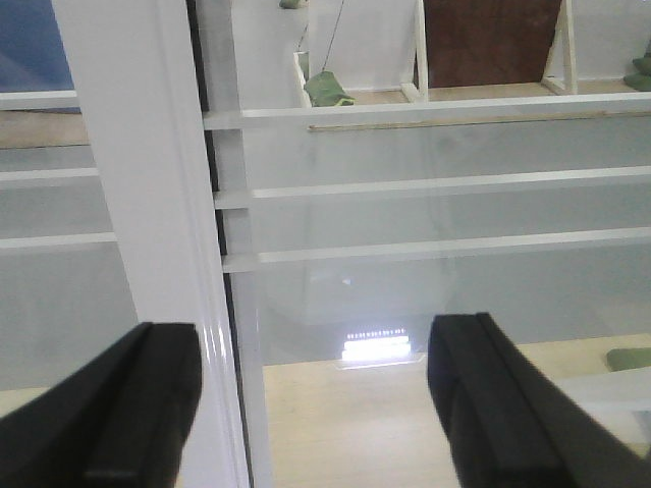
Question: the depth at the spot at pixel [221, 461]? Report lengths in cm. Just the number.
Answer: 59.1

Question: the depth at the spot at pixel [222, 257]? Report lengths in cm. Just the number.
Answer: 42.4

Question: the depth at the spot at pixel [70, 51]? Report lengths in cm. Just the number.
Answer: 30.7

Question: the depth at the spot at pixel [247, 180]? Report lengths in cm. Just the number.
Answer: 39.5

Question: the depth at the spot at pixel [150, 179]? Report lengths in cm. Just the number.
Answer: 37.2

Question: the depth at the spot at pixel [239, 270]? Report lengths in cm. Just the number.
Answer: 43.4

